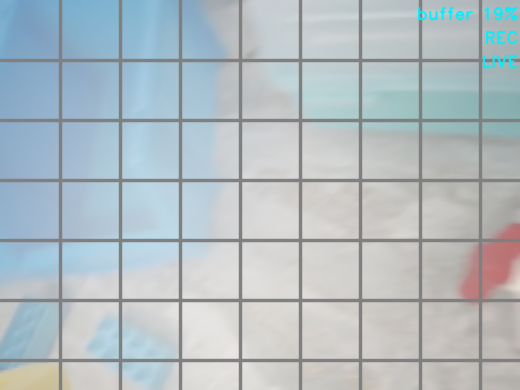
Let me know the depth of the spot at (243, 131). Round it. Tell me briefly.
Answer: Around 0.40m.
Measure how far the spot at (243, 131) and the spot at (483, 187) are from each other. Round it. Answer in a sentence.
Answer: The distance is about 0.20m.
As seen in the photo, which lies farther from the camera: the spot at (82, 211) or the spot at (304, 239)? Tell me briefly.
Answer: Farther: the spot at (82, 211)
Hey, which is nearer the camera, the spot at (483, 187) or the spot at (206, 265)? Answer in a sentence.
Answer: Pretty sure it's the spot at (483, 187).
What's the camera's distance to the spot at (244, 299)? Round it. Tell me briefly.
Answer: 0.34m from the camera.
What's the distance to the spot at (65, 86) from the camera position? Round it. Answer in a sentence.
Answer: It's roughly 0.44m from the lens.
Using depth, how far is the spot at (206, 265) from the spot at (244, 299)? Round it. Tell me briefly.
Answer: Best guess: 0.04m.
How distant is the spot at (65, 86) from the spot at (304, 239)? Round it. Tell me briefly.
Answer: Roughly 0.27m in a straight line.
